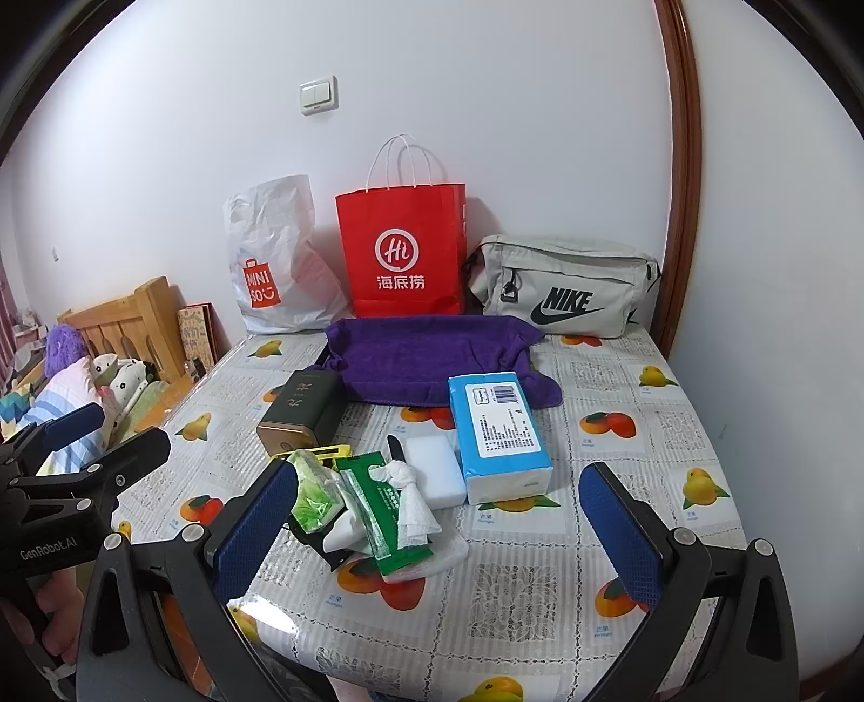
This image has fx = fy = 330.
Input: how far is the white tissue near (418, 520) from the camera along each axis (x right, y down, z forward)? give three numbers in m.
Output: (-0.018, 0.138, 0.279)
